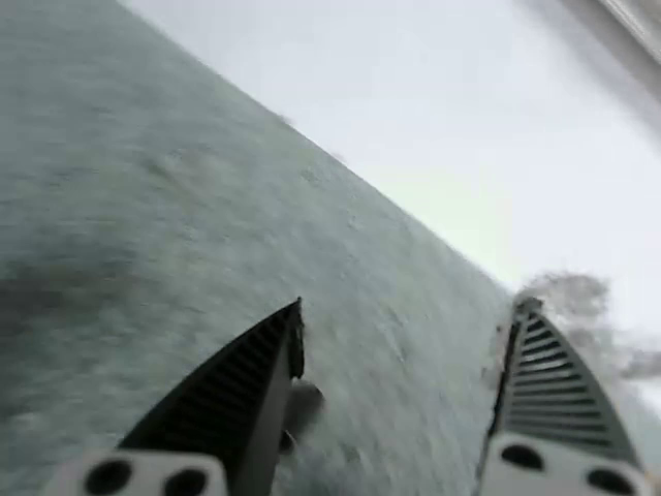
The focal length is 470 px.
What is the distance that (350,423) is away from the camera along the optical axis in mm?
251

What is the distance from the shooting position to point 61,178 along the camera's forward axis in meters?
0.241

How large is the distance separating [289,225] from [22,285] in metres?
0.174

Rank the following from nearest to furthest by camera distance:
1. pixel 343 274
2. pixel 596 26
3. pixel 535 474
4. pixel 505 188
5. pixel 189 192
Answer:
1. pixel 535 474
2. pixel 189 192
3. pixel 343 274
4. pixel 596 26
5. pixel 505 188

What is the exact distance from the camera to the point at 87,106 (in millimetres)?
288

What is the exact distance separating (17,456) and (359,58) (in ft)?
1.216

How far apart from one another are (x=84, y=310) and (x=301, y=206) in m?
0.187

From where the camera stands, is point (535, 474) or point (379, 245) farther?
point (379, 245)

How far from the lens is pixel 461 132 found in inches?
17.21

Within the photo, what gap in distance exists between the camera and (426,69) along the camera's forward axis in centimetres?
40.9

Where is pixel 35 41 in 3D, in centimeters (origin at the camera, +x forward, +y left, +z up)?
(29.9, 18.9, 13.3)

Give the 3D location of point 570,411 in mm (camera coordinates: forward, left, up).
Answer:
(85, -44, -29)

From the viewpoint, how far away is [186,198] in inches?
11.30

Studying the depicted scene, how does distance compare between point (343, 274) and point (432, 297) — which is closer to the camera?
point (343, 274)

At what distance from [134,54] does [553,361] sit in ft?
1.208

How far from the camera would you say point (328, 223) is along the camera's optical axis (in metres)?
0.366

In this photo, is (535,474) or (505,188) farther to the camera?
(505,188)

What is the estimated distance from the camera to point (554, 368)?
99mm

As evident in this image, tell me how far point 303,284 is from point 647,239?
0.388 m

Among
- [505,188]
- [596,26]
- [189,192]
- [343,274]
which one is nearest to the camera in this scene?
[189,192]

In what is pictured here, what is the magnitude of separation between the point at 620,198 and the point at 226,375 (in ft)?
1.563

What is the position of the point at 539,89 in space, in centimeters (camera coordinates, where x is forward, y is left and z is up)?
(40.8, -18.3, 13.9)

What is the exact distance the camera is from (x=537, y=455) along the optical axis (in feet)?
0.237
